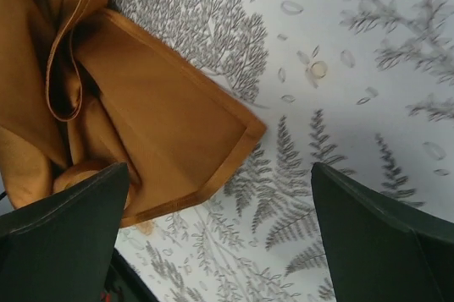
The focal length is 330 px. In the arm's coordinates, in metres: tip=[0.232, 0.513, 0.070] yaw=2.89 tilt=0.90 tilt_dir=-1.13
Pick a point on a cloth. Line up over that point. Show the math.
Cloth: at (81, 93)
Where the gripper would land: (269, 150)
Gap right in the picture ≈ -0.136 m
Gap up in the picture ≈ 0.023 m
Picture right, in the arm's axes = (cos(yaw), sin(yaw)) = (cos(2.89), sin(2.89)) = (-0.969, 0.249)
Picture up, in the arm's axes = (-sin(yaw), cos(yaw)) = (-0.249, -0.969)
Move = gap right × picture right + gap up × picture up = -0.136 × (-0.969, 0.249) + 0.023 × (-0.249, -0.969) = (0.126, -0.056) m
Target = tip + move = (0.232, 0.513) + (0.126, -0.056) = (0.358, 0.457) m
Distance to move = √(0.126² + (-0.056)²) = 0.138 m
Lined up before the move (within 0.02 m)? 0.138 ≥ 0.02, so no
